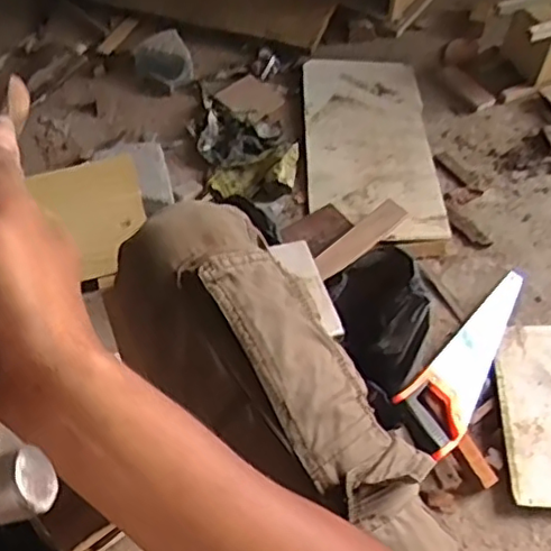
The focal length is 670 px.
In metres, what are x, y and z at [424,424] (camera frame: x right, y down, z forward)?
(0.242, 0.247, 1.096)

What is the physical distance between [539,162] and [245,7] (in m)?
0.879

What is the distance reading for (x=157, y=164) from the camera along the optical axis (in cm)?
143.9

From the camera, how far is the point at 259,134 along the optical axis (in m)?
1.569

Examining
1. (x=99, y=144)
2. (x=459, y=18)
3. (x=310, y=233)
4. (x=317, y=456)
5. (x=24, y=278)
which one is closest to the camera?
(x=24, y=278)

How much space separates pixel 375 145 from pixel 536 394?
25.72 inches

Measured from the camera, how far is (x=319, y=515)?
1.064 ft

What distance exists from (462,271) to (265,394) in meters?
0.957

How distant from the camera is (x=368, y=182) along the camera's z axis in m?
1.457

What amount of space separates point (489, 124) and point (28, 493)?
1.588m

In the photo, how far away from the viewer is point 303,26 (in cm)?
188.8

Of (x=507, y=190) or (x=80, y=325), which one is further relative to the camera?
(x=507, y=190)

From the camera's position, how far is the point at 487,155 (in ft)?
5.161

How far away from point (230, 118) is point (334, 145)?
244 mm

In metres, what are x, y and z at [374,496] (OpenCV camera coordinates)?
(0.065, 0.146, 0.431)

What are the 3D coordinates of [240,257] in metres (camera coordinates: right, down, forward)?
(-0.026, -0.011, 0.491)

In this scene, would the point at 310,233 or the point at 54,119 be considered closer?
the point at 310,233

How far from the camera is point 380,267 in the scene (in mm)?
1129

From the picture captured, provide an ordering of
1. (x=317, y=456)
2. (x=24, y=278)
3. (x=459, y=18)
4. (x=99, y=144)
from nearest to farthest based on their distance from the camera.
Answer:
(x=24, y=278) → (x=317, y=456) → (x=99, y=144) → (x=459, y=18)

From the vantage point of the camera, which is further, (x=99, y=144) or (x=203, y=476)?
(x=99, y=144)

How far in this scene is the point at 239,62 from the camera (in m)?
1.740

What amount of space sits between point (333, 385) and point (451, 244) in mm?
977

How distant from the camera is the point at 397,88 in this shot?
1.683 meters
